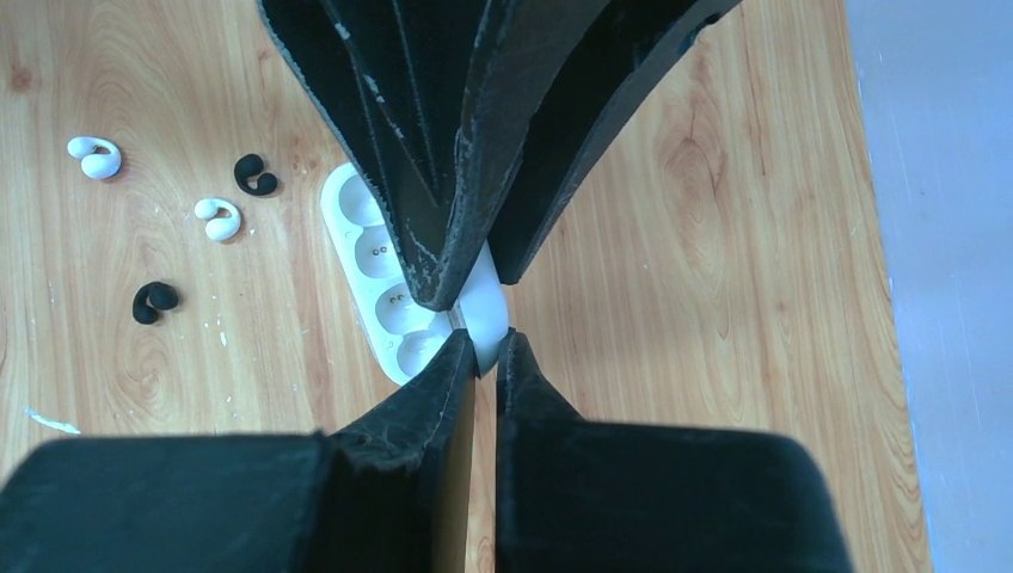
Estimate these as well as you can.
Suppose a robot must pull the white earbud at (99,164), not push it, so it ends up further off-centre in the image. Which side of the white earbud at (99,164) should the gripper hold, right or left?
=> left
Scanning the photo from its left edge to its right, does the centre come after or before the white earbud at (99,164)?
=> after
